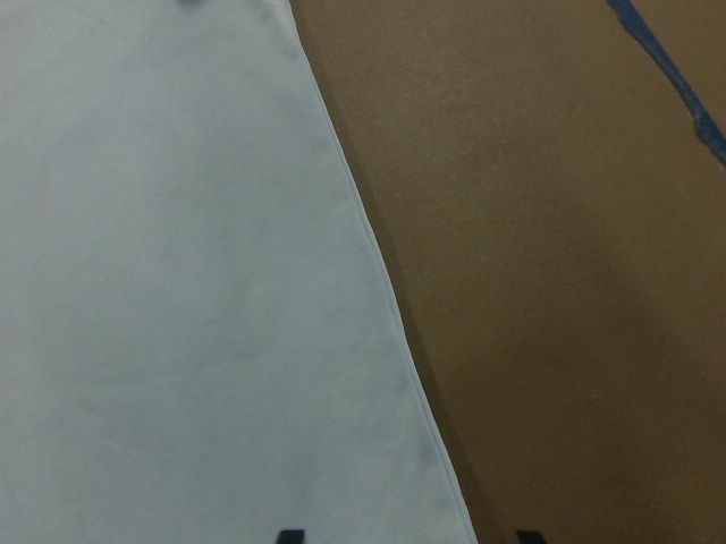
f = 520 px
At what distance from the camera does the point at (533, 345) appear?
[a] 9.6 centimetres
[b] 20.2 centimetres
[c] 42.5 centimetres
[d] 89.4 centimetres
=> [b]
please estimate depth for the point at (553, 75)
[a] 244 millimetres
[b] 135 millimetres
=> [a]
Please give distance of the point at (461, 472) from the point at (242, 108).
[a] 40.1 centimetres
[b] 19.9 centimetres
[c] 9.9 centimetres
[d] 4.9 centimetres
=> [b]
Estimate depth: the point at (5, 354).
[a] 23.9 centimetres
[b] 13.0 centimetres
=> [a]
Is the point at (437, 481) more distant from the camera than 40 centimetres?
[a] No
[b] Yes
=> [a]
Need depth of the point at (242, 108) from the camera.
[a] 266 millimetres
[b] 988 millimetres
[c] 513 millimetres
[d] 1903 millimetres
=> [a]
